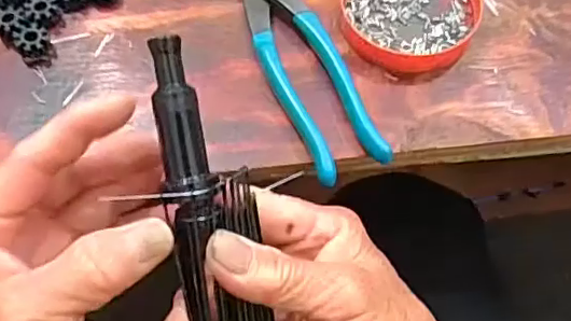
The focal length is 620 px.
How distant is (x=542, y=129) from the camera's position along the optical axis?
34.1 centimetres

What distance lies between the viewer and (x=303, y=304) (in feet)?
0.81

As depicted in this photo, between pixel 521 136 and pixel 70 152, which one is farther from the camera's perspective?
pixel 521 136

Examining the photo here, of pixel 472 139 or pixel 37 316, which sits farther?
pixel 472 139

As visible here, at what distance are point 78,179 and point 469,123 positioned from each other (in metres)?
0.20

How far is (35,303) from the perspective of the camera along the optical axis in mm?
212

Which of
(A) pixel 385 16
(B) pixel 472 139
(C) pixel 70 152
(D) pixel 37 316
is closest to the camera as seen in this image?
(D) pixel 37 316

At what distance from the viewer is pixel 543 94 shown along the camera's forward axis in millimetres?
349

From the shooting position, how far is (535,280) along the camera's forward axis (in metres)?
1.12

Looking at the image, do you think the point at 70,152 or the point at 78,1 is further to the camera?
the point at 78,1

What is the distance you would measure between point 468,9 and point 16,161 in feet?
0.89

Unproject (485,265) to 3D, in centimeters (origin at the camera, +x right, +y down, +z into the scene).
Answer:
(37.1, 19.4, 116.5)

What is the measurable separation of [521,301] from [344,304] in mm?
989

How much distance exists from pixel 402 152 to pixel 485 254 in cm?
91.1

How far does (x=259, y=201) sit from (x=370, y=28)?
146 mm

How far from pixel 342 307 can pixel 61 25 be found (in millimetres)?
240

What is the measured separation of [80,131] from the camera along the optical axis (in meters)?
0.24

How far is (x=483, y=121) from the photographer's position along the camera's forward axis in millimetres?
338

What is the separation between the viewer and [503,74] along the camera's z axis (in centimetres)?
35.4

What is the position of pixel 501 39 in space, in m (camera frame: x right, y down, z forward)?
(0.128, -0.072, 0.367)

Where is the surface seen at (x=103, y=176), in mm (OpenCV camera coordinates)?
(-79, 7, 272)

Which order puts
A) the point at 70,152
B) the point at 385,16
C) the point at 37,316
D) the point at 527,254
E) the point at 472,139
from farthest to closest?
the point at 527,254, the point at 385,16, the point at 472,139, the point at 70,152, the point at 37,316

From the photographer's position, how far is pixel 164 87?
246mm
